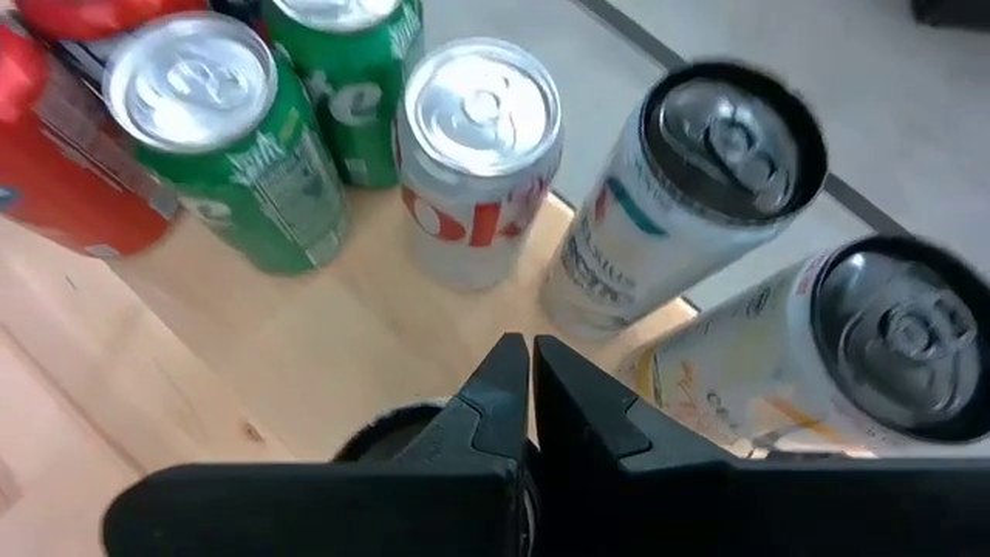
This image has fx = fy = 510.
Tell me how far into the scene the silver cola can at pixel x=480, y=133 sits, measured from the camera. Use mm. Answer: ~173 mm.
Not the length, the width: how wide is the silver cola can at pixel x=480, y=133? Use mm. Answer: ~57 mm.
